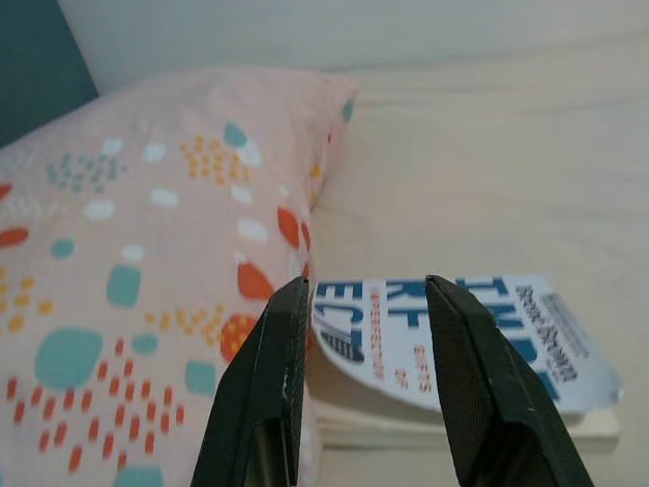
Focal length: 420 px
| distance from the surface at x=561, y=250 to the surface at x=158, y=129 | 377 millimeters |
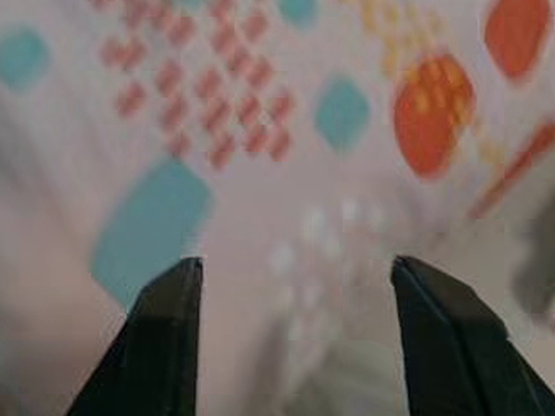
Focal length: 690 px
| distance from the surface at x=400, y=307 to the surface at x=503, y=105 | 127 millimeters |
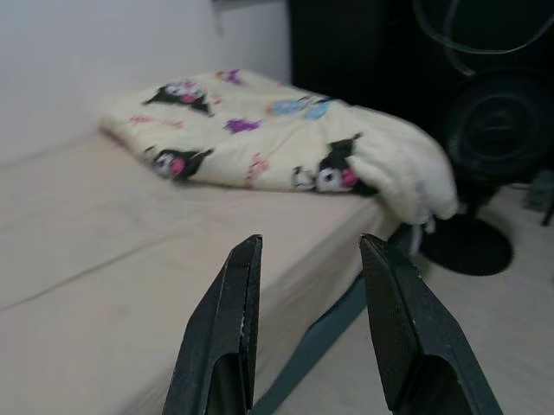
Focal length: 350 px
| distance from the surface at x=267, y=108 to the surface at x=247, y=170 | 388 millimeters |
